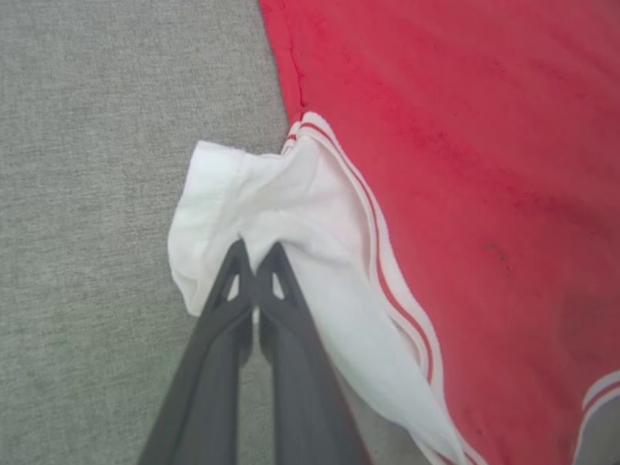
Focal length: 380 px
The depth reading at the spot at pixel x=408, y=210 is 19 cm.
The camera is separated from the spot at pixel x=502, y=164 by 21 cm.
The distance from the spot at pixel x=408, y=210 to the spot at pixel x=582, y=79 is 16 cm.
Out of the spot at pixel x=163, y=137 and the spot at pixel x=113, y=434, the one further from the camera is the spot at pixel x=163, y=137.
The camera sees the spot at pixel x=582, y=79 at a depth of 24 cm.
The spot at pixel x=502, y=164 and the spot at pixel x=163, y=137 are 17 cm apart.
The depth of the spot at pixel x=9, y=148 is 14 cm.
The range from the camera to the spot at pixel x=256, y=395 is 15 cm.
